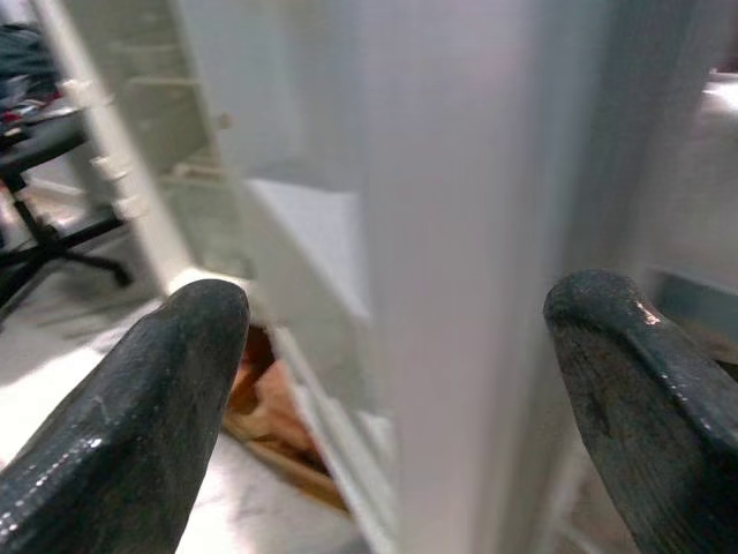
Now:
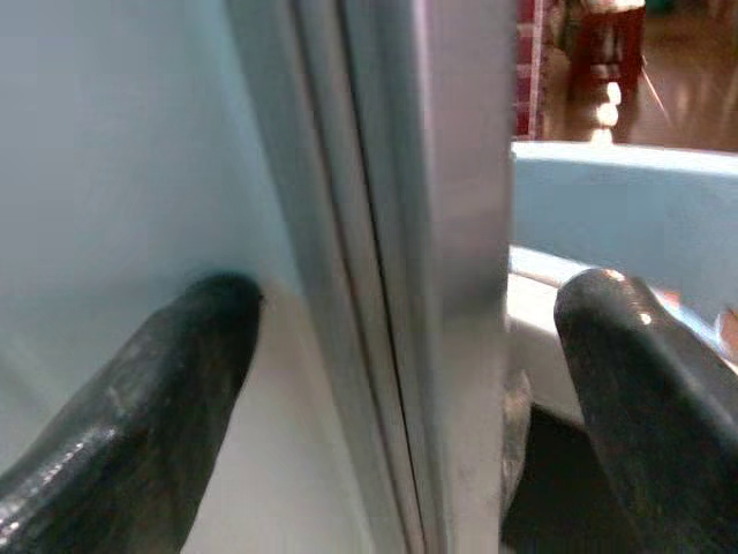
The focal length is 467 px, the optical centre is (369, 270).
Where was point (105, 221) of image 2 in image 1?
out of view
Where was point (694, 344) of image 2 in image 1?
on the gripper
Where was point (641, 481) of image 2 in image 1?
on the gripper
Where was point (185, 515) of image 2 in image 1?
on the gripper
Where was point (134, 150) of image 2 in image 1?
out of view
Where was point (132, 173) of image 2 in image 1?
out of view
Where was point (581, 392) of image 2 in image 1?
on the gripper
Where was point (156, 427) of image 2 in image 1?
on the gripper
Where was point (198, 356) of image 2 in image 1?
on the gripper
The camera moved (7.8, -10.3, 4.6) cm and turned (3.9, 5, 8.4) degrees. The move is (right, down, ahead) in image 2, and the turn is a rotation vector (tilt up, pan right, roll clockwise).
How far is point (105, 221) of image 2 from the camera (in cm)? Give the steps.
Match in image 1: out of view, so can't triangulate
Estimated depth: about 8.7 cm
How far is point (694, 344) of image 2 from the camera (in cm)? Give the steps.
Match in image 1: it moves with the camera, so can't triangulate
Estimated depth: about 6.9 cm
